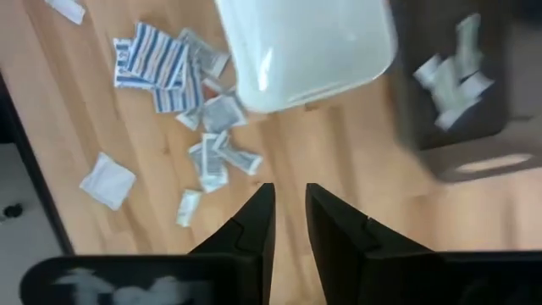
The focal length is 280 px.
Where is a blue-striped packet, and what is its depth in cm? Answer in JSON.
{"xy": [158, 53], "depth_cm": 31.0}
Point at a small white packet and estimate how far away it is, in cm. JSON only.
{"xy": [190, 195], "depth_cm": 35.3}
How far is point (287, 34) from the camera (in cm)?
30.1
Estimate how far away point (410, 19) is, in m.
0.289
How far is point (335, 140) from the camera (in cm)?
32.4
